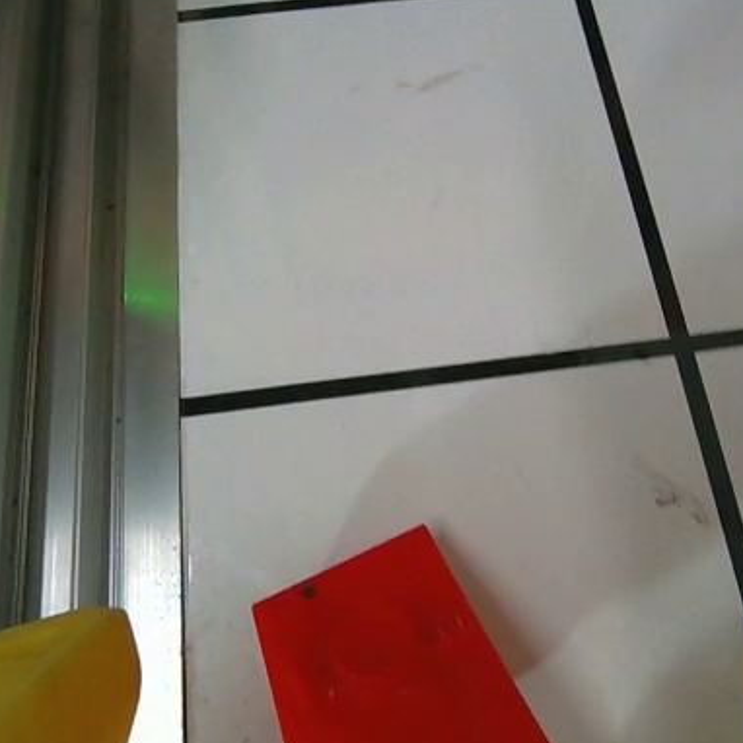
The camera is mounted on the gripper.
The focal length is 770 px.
Robot, how far are your fingertips from the red lego? Roughly is fine. -> 25 mm
